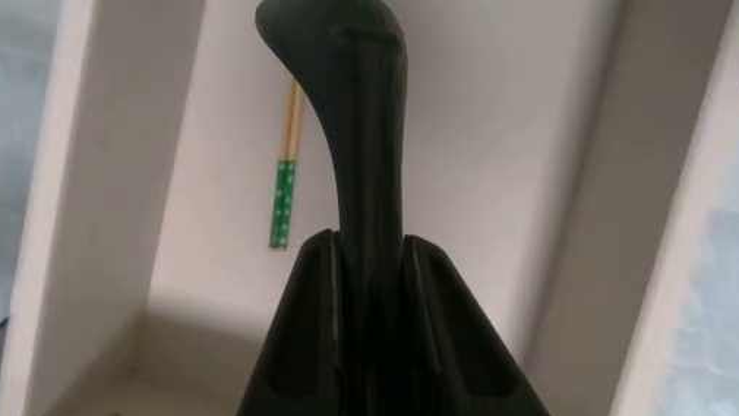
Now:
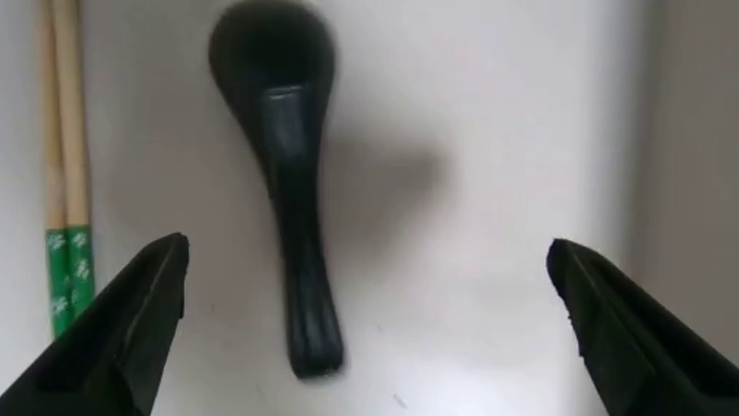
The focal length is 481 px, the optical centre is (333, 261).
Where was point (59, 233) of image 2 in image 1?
[283, 162]
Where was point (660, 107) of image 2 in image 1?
[604, 137]
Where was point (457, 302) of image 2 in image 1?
[465, 228]
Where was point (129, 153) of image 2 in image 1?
[317, 130]
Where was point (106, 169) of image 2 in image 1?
[305, 136]
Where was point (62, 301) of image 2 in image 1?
[279, 192]
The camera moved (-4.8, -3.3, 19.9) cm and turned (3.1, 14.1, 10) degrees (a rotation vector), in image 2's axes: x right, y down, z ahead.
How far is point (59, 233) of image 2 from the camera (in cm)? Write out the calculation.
Same point in image 1: (283, 162)
Lens distortion: small
With the camera's turn undone = (283, 162) rotated by (-3.1, -14.1, -10) degrees = (144, 205)
Parallax in x = 144 - 59 = 85 px
Pixels from centre = 144 - 333 = -189 px
Depth = (focal length · move right - pixels from centre · move ahead) / parallax = (481 · (-4.8) - (-189) · 19.9) / 85 = (-2308.8 - (-3761.1)) / 85 = 1452.3 / 85 = 17.1 cm
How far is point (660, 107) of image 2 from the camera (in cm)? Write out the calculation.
Same point in image 1: (604, 137)
Lens distortion: small
With the camera's turn undone = (604, 137) rotated by (-3.1, -14.1, -10) degrees = (443, 144)
Parallax in x = 443 - 660 = -217 px
Pixels from centre = 443 - 333 = 110 px
Depth = (focal length · move right - pixels from centre · move ahead) / parallax = (481 · (-4.8) - 110 · 19.9) / (-217) = (-2308.8 - 2189) / (-217) = -4497.8 / (-217) = 20.7 cm
